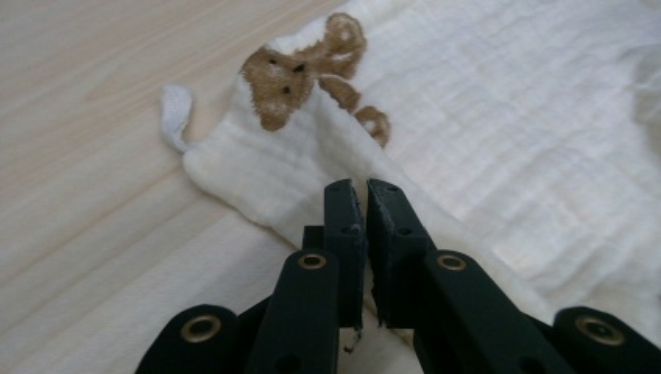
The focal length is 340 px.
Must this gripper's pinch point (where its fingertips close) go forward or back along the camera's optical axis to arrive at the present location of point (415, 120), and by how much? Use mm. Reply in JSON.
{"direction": "forward", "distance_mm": 24}

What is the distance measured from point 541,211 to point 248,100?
112 millimetres

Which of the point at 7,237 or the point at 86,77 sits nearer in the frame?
the point at 7,237

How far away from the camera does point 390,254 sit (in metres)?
0.08

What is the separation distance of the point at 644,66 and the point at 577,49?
0.03 m

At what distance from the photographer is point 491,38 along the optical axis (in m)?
0.16

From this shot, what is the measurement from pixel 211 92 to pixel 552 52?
15.8 cm

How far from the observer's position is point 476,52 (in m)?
0.16

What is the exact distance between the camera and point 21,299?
0.331 ft

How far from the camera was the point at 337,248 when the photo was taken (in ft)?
0.26

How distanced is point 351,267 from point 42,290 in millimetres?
96

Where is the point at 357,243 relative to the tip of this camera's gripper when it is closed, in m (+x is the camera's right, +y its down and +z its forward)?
(-0.003, 0.006, -0.035)

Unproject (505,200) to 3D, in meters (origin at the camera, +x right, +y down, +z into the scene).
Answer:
(0.064, 0.005, 0.124)

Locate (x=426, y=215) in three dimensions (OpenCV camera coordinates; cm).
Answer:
(2.7, 0.8, 9.5)

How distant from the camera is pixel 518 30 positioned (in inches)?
6.51

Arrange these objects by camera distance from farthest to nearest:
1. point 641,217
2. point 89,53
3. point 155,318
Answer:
point 89,53 > point 641,217 > point 155,318

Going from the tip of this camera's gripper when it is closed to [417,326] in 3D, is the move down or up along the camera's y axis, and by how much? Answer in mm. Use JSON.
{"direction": "down", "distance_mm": 25}

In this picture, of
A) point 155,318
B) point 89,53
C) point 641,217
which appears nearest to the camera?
point 155,318

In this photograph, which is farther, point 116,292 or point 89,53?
point 89,53

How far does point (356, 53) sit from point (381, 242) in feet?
0.33

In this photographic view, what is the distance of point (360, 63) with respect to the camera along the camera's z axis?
0.492 feet

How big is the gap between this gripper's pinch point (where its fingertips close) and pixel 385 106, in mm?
50

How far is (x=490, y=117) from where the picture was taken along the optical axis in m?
0.14

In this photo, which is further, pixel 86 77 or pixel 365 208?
pixel 86 77

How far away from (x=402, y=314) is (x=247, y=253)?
5.5 cm

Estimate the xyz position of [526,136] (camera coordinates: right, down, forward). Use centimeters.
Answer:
(8.0, -2.1, 13.7)

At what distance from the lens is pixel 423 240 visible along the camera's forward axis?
0.08 m
